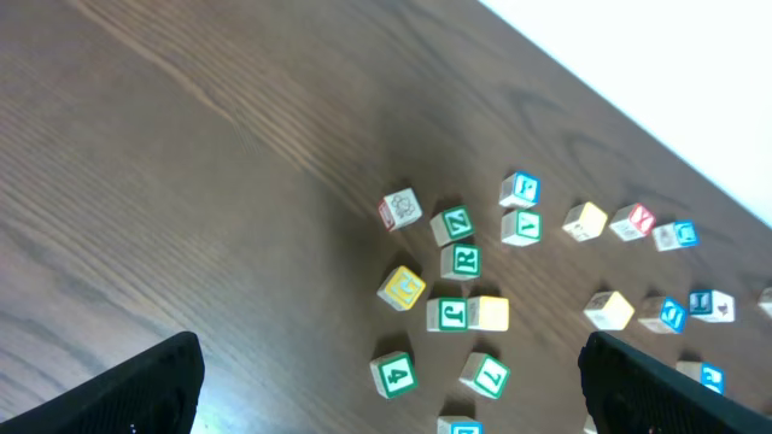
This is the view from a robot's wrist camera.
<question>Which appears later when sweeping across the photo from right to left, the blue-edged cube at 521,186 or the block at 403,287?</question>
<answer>the block</answer>
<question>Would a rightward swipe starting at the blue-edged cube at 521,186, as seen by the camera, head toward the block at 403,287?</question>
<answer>no</answer>
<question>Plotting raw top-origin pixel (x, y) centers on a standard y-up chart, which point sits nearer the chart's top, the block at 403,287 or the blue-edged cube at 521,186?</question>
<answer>the block</answer>
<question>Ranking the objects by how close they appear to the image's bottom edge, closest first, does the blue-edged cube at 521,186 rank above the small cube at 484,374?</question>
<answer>no</answer>
